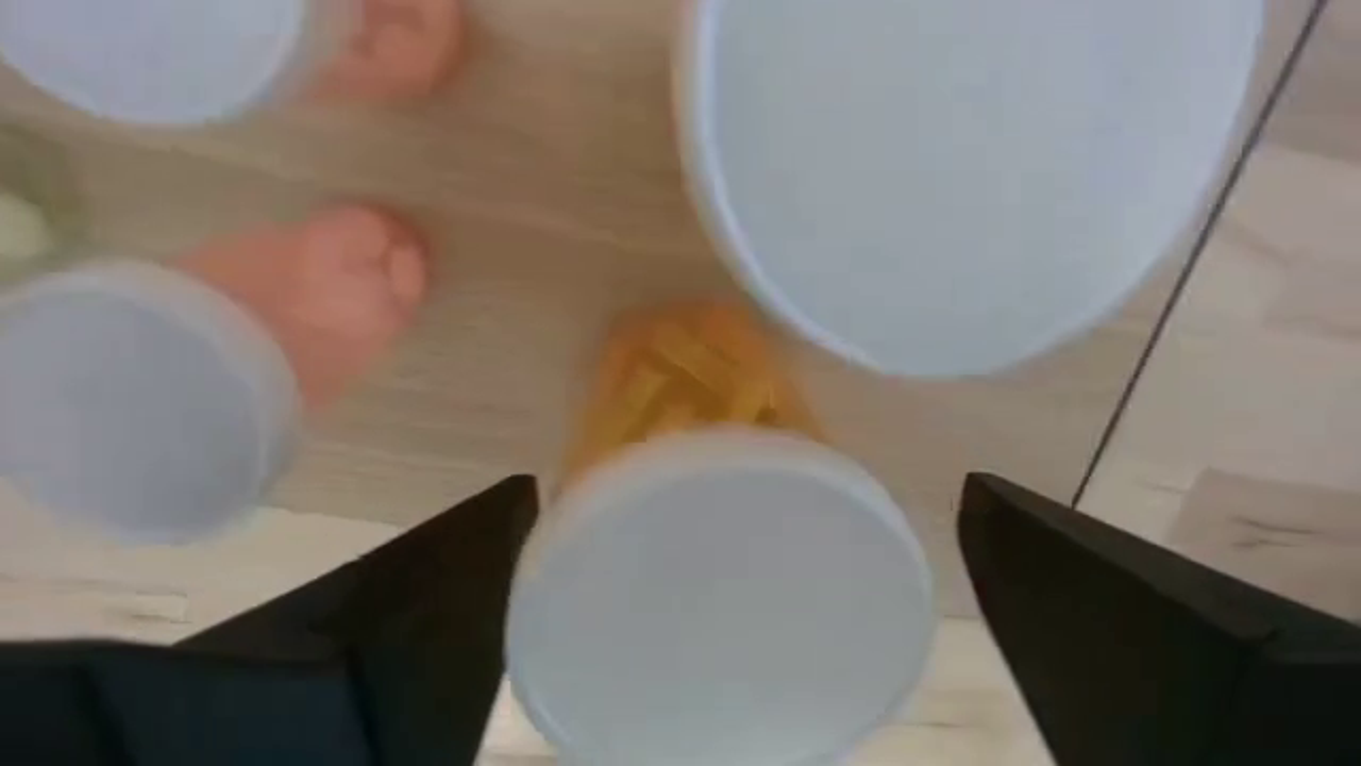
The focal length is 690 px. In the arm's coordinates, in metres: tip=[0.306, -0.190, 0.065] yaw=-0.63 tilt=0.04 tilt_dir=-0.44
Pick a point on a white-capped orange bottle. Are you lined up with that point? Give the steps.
White-capped orange bottle: pixel (719, 575)
Going straight down, the gripper lands at: (754, 504)
Gap right in the image: about -0.009 m
Gap up in the image: about 0.014 m (as if seen from straight overhead; perspective puts the point's pixel below the landing spot)
Image right, in the arm's axes = (cos(yaw), sin(yaw)) = (cos(-0.63), sin(-0.63)) = (0.808, -0.589)
Image up, in the arm's axes = (-sin(yaw), cos(yaw)) = (0.589, 0.808)
Move = gap right * image right + gap up * image up = -0.009 * (0.808, -0.589) + 0.014 * (0.589, 0.808) = (0.001, 0.017) m
Target = tip + move = (0.306, -0.190) + (0.001, 0.017) = (0.307, -0.173) m
Length of the move = sqrt(0.001^2 + 0.017^2) = 0.017 m
Lined up (within 0.02 m)? 0.017 < 0.02, so yes
